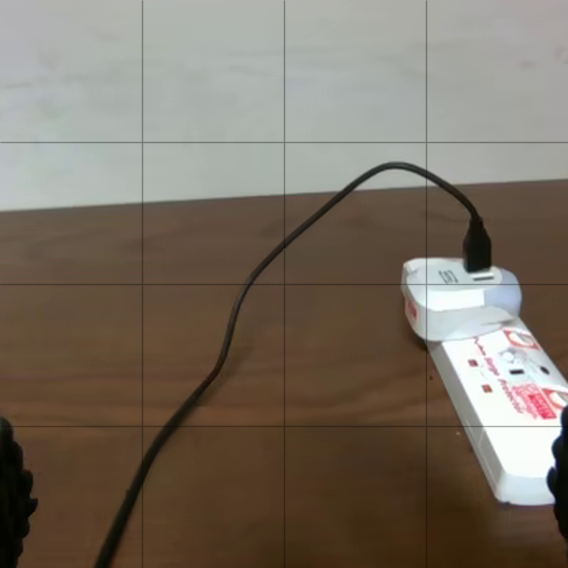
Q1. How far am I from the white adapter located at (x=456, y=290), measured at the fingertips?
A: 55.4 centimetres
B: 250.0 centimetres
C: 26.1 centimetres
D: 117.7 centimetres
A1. C

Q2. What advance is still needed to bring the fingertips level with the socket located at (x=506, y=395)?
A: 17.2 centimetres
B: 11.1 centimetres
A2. A

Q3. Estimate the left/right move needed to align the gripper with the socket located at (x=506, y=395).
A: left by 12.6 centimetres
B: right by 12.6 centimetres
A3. B

